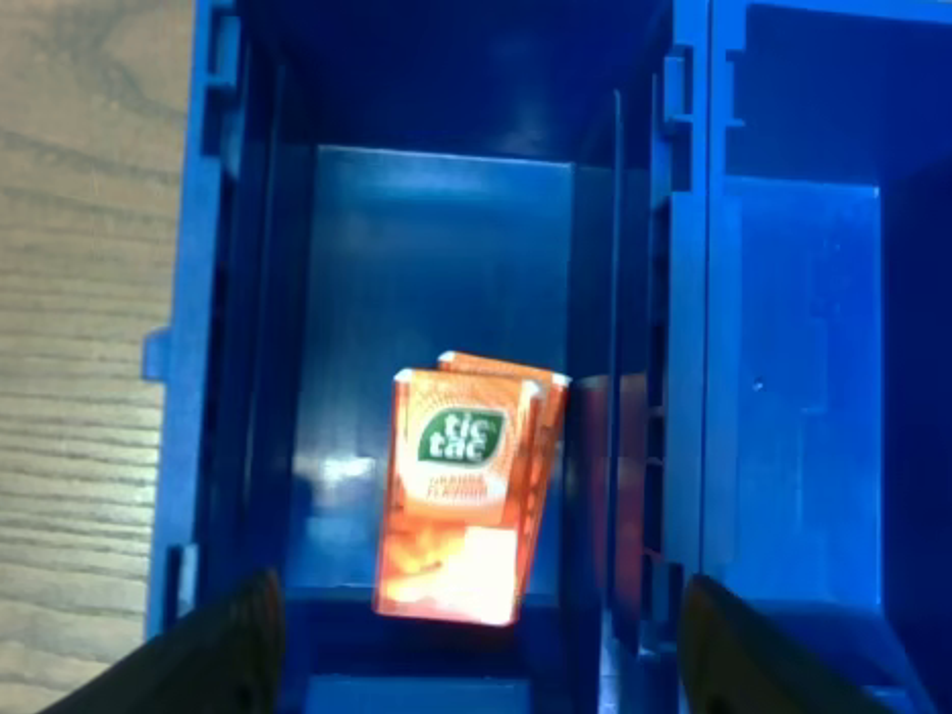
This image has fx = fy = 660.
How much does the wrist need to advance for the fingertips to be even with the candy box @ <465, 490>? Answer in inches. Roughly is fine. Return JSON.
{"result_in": 2}

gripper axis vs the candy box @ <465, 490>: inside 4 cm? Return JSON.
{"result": true}

